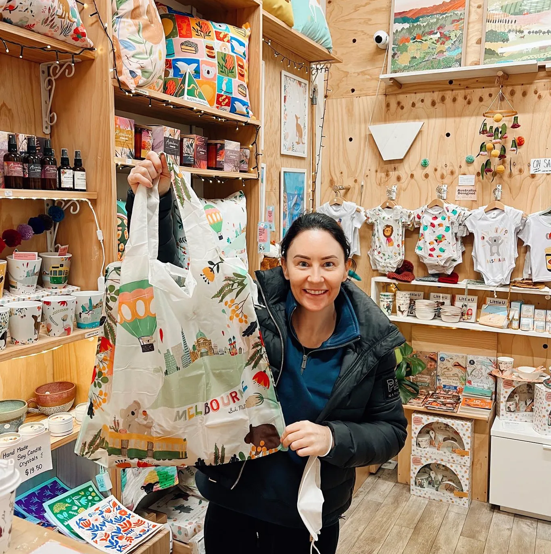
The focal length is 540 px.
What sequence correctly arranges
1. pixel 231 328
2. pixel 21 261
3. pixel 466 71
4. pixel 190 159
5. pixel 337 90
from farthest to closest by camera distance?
pixel 337 90 → pixel 466 71 → pixel 190 159 → pixel 21 261 → pixel 231 328

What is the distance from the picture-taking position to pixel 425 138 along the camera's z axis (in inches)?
138

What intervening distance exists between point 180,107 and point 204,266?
1.11 m

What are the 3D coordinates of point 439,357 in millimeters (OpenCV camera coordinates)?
(1083, 530, 3564)

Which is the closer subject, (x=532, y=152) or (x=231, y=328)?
(x=231, y=328)

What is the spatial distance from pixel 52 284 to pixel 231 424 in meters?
0.90

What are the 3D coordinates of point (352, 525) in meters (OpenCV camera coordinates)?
(0.41, 1.33, 2.89)

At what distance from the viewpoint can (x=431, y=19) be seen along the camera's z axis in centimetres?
332

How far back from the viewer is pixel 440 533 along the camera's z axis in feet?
9.29

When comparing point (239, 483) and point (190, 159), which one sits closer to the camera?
point (239, 483)

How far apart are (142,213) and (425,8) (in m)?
2.92

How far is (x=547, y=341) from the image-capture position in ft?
10.8

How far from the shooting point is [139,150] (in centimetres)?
196

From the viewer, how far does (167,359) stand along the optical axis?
1135 mm

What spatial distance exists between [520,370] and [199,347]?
2588 millimetres

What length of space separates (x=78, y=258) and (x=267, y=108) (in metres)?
1.72

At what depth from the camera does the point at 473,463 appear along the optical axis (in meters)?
3.19

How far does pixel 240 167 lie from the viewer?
8.00 feet

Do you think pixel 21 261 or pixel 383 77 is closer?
pixel 21 261

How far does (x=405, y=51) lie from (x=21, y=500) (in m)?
3.18

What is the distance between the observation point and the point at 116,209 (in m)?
1.74

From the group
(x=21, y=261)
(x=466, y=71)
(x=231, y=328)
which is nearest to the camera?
(x=231, y=328)

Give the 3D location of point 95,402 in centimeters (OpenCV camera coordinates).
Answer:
(-39, 27, 117)
